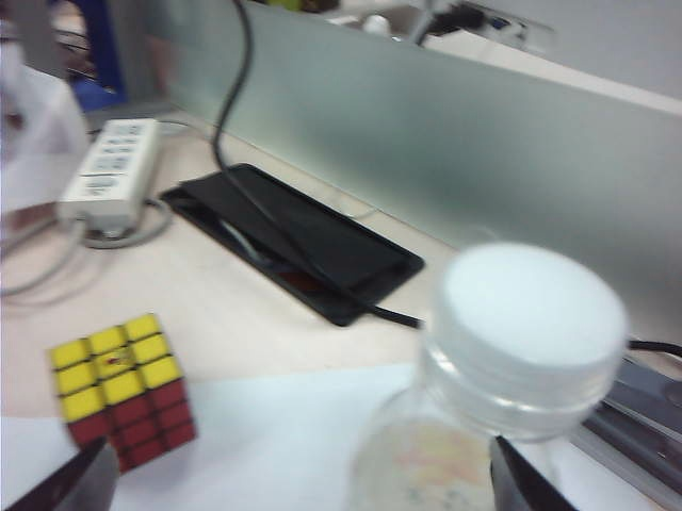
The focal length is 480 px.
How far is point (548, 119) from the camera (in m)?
0.337
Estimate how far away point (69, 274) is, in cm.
40.5
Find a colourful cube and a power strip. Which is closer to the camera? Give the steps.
Colourful cube: at (119, 382), depth: about 25.4 cm
Power strip: at (104, 194), depth: about 42.3 cm
Depths: 25.4 < 42.3
Closer to the camera: colourful cube
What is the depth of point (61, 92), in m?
0.500
